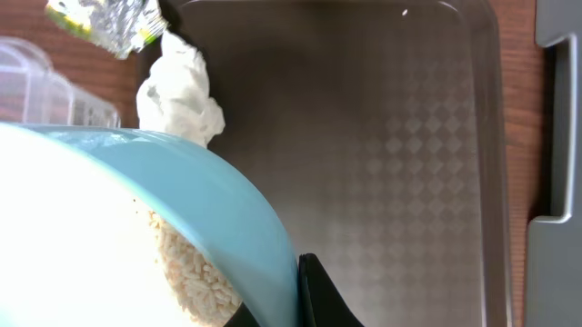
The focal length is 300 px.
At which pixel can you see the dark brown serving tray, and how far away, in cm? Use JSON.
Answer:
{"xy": [391, 163], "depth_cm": 25.0}

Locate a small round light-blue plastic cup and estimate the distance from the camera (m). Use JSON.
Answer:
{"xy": [228, 209], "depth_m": 0.079}

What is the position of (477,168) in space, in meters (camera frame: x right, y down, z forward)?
(0.158, 0.004, 0.251)

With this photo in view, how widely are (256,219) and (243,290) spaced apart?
26mm

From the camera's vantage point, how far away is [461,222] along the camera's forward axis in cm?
24.9

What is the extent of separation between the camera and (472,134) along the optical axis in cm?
25.1

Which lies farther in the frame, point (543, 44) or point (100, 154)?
point (543, 44)

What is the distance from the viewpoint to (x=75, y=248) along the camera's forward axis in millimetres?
112

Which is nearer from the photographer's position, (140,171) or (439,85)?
(140,171)

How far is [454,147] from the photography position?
0.251 m

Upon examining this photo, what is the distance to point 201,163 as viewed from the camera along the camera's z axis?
0.088 m

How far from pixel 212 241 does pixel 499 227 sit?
0.884 feet

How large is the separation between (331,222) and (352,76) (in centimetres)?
12.6

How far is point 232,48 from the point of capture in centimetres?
25.1

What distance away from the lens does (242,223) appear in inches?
3.12

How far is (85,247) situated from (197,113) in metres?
0.143

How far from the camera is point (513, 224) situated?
25.3 cm

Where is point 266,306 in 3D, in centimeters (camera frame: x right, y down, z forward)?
(-0.5, 3.0, 6.2)
